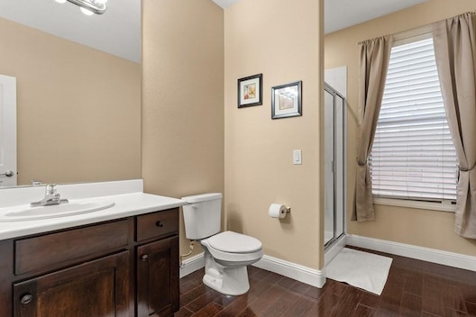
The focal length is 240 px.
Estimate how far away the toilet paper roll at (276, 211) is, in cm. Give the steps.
Edge pixels: (268, 211), (288, 211)
Real size ~ 18.8 cm
Size in the image = 288 - 268 = 20 px
Depth = focal length * real size / size in the image = 240 * 18.8 / 20 = 225.6 cm
